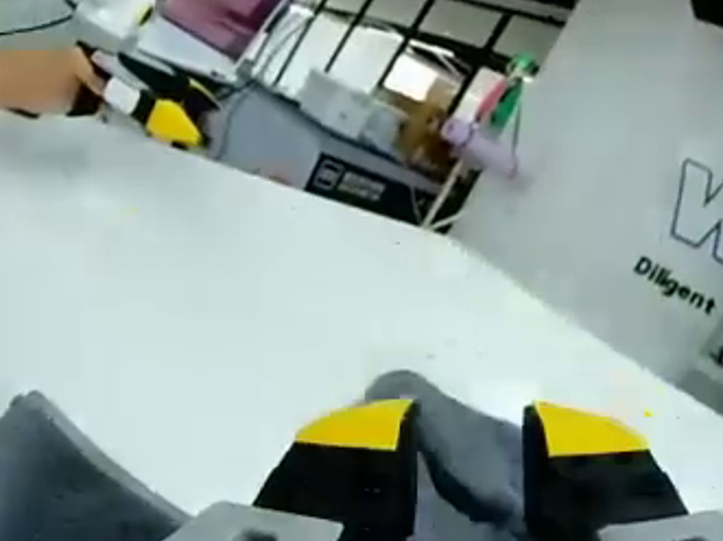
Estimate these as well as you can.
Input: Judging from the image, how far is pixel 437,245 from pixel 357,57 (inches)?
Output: 188.2 inches
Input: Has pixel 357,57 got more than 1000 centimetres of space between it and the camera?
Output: no
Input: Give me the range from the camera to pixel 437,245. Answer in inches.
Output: 41.1 inches
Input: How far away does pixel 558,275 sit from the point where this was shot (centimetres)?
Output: 260.2 centimetres
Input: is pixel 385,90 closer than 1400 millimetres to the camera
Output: no
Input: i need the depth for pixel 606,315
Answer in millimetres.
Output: 2410 millimetres
